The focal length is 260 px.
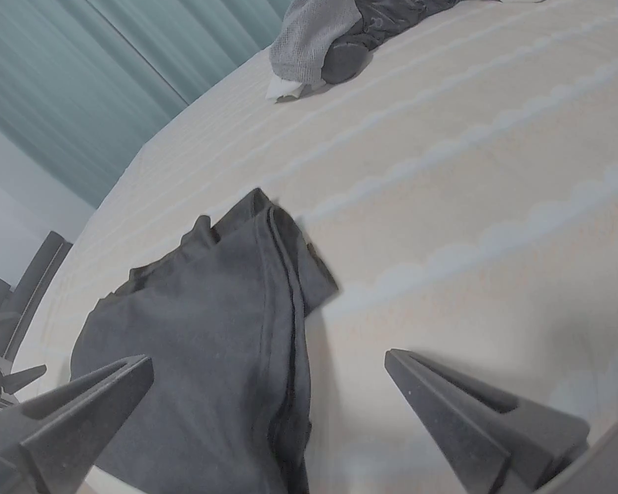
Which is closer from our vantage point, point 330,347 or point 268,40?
point 330,347

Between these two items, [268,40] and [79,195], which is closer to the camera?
[268,40]

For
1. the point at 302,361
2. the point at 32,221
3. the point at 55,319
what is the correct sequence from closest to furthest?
the point at 302,361 → the point at 55,319 → the point at 32,221

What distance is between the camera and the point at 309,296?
14.2 centimetres

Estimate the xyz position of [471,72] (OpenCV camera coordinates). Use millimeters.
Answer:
(150, -148, 183)

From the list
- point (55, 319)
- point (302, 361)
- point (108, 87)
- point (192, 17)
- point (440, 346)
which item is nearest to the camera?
point (440, 346)

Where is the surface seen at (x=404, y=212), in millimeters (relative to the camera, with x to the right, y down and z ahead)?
(57, -20, 150)

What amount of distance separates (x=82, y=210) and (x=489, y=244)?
2.94 metres

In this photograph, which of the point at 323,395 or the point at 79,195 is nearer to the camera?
the point at 323,395

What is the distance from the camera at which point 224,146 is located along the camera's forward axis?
38.0 cm

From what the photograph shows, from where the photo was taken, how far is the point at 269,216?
175 mm

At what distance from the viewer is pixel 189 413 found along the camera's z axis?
12.8cm

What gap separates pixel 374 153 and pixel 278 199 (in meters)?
0.09

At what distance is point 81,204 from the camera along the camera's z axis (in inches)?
74.85

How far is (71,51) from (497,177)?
85.11 inches

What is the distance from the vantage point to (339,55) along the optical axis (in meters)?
0.27

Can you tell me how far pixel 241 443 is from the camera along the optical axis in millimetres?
105

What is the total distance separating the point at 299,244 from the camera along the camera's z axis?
16.5 cm

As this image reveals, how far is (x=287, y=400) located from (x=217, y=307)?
8.0 cm

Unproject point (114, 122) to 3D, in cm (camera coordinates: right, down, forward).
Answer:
(-138.2, -90.6, 139.1)

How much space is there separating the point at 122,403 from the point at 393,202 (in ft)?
0.55

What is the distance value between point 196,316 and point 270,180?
5.75 inches

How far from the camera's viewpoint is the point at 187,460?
0.359 feet
